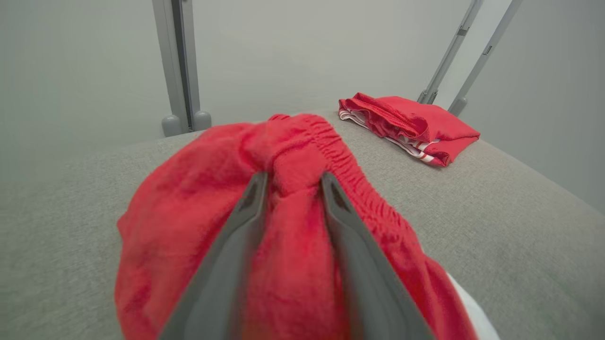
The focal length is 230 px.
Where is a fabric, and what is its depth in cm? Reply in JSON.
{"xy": [414, 124], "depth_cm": 32.2}
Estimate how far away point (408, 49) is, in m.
0.803
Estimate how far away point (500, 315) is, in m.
0.170
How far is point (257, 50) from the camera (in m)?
0.531
